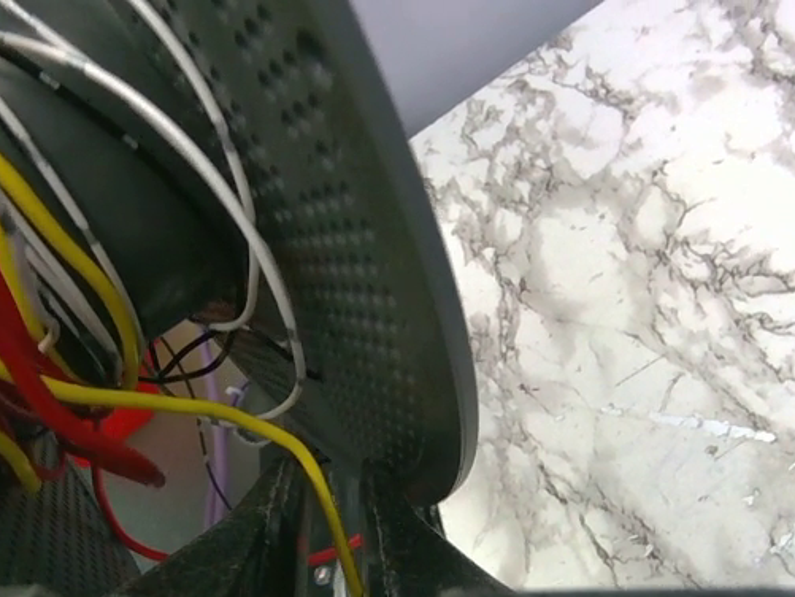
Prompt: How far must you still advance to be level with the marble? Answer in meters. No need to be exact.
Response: 0.28

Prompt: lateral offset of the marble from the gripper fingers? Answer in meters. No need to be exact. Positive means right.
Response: +0.23

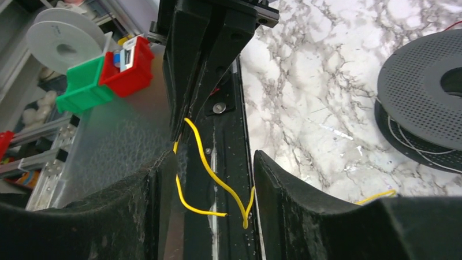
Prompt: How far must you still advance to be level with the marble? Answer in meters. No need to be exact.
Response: 0.36

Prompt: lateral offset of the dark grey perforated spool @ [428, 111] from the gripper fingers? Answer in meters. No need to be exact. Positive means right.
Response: +0.27

